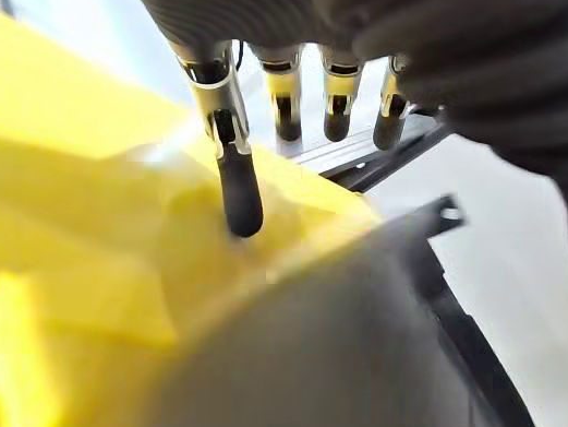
Query: Point (x=142, y=386) — depth?
Result: That's 92 millimetres.
Query: Work out how far point (x=188, y=288) is from point (x=142, y=386).
Result: Estimated: 32 millimetres.
Query: Please tell me the depth of point (x=257, y=320) as seen from the camera.
Result: I'd estimate 124 millimetres.
Query: Tell me the distance from the viewpoint to point (x=87, y=386).
Result: The depth is 86 millimetres.
